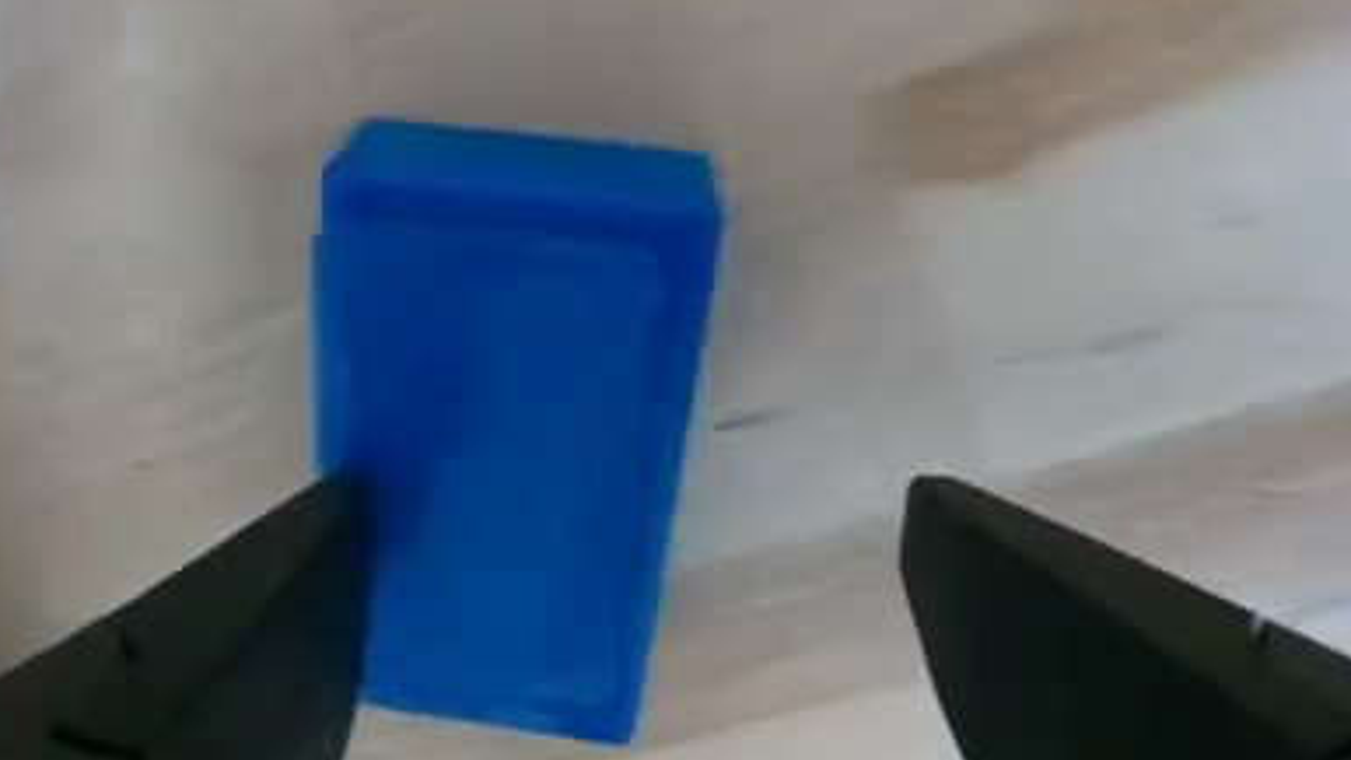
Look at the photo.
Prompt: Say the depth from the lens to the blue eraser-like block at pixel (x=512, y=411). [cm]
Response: Roughly 10.5 cm from the viewpoint.

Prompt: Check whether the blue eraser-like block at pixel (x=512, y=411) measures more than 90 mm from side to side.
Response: no

